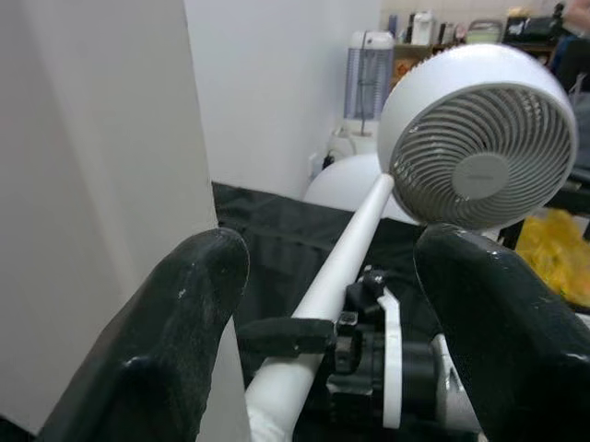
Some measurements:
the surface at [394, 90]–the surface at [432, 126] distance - 3.6 inches
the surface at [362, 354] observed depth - 9.7 inches
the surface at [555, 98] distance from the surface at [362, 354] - 16.4 inches
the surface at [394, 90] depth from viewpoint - 21.5 inches
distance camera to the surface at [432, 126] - 19.4 inches
